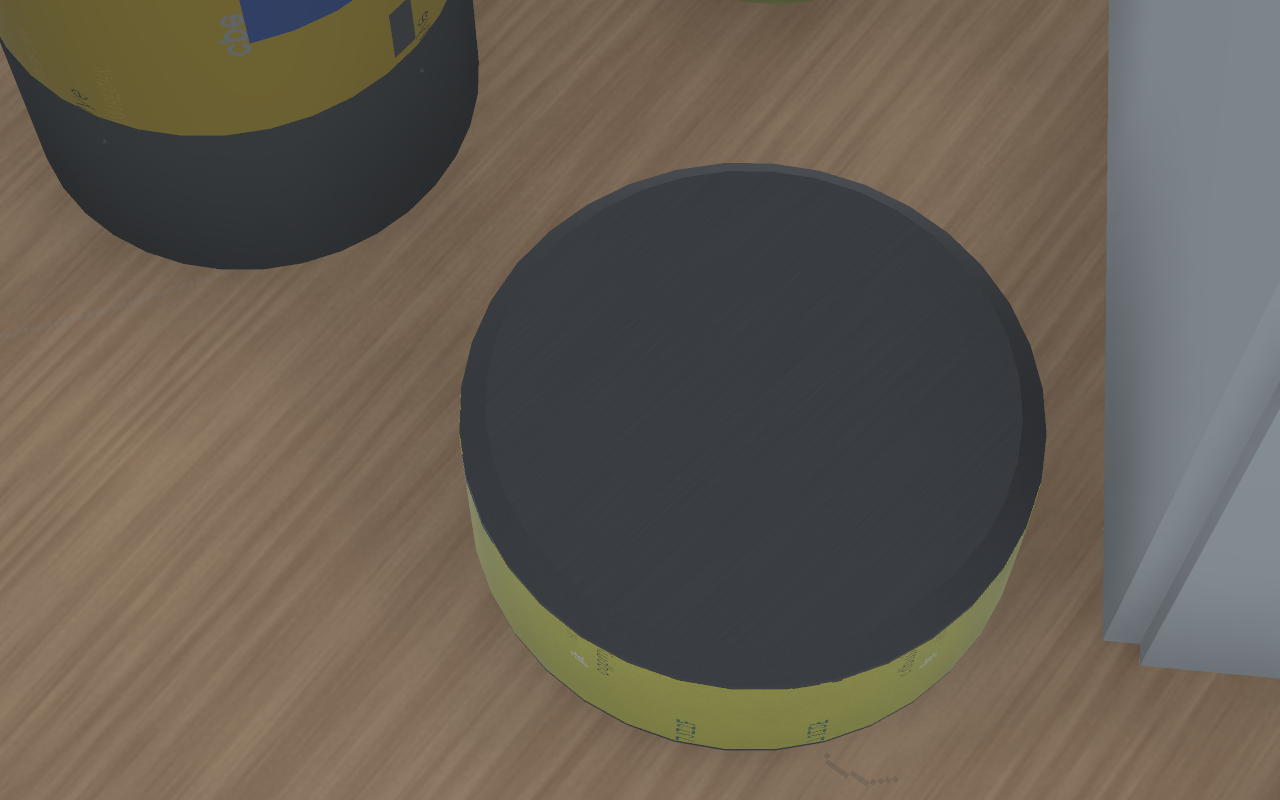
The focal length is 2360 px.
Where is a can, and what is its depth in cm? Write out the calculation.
Location: (749, 453)
Edge pixels: (714, 164), (799, 745)
Size in the image = sqrt((799 - 714)**2 + (745 - 164)**2) = 587 px
Real size ~ 8.7 cm
Depth = focal length * real size / size in the image = 2360 * 8.7 / 587 = 35.0 cm
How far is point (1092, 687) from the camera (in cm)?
35.6
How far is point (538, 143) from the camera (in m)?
0.40
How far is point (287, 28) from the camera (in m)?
0.33
